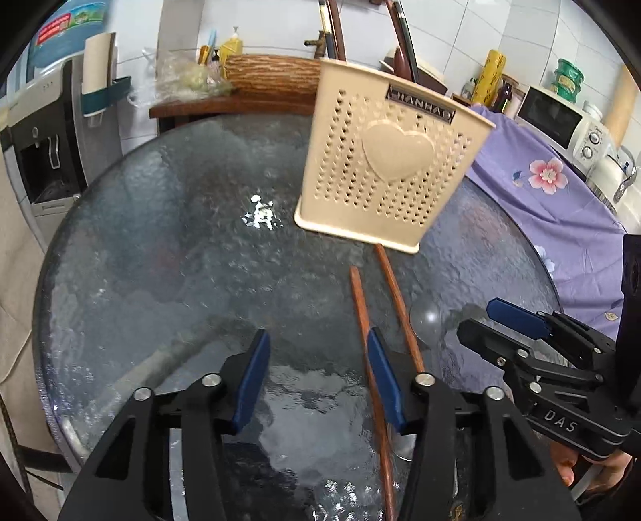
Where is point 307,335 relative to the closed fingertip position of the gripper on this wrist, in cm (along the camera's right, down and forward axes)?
(-0.9, 1.1, 3.7)

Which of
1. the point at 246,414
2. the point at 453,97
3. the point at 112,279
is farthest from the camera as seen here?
the point at 453,97

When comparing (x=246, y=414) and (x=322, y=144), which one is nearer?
(x=246, y=414)

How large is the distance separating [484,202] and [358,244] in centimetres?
37.1

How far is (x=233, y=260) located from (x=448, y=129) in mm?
201

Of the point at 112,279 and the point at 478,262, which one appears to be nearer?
the point at 112,279

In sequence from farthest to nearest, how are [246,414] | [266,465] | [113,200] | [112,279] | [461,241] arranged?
[461,241], [113,200], [112,279], [266,465], [246,414]

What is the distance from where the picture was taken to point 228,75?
22.17 inches

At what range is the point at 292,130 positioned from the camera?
0.429 metres

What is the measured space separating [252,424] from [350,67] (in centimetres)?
23.2

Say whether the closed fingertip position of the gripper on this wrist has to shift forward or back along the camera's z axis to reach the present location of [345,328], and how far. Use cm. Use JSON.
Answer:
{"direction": "forward", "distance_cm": 4.6}

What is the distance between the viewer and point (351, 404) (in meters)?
0.140

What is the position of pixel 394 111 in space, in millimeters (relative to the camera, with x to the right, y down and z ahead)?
(53, -111, 142)

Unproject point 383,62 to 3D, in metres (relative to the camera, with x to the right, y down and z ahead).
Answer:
(0.220, -0.716, 0.603)

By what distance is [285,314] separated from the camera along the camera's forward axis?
175 millimetres

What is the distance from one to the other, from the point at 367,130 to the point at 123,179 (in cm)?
31.9

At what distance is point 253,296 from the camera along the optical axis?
17.8 centimetres

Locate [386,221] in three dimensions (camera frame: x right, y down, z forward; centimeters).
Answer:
(6.2, -4.4, 22.1)

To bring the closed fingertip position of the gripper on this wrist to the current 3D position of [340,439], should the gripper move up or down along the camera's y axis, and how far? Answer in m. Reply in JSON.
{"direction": "down", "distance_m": 0.069}

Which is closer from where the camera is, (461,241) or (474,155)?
(474,155)

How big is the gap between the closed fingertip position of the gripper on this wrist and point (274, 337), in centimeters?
4.5

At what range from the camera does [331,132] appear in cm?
16.2

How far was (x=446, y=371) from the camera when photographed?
0.166 meters

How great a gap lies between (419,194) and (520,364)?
0.516ft

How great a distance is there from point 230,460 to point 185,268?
0.482 ft

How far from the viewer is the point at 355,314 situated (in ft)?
0.611

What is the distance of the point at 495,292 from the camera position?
241 millimetres
